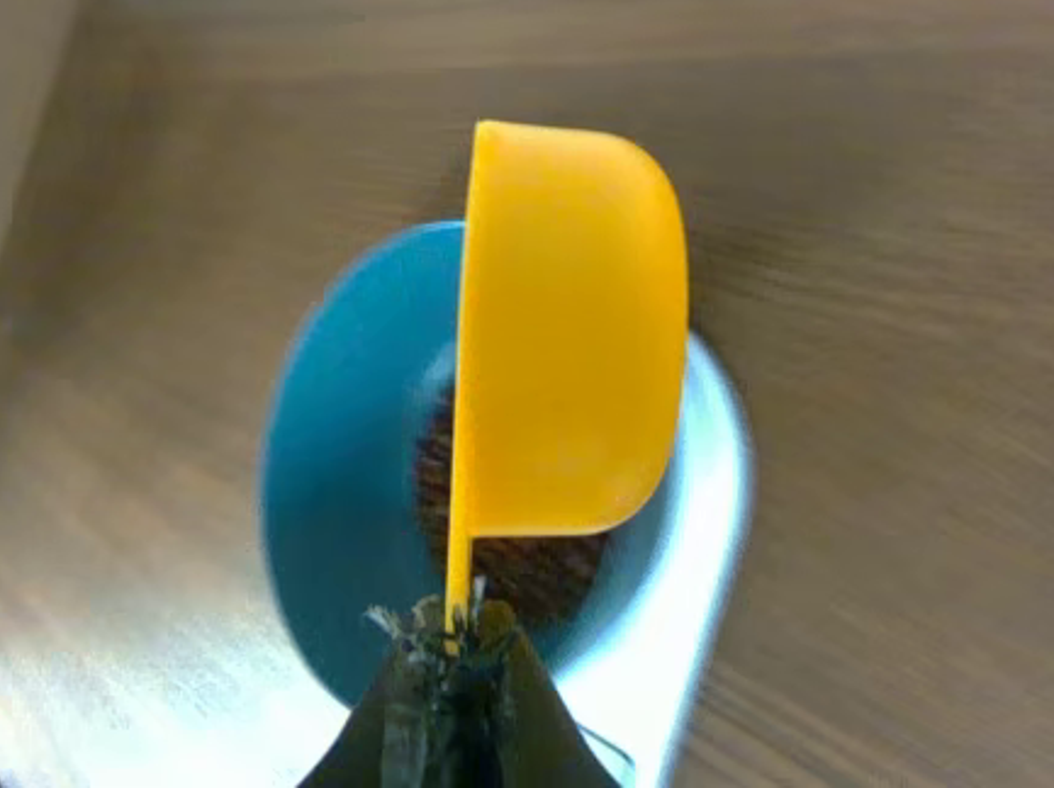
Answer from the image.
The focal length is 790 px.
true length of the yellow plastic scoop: 0.058 m.
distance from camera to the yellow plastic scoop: 0.104 m.
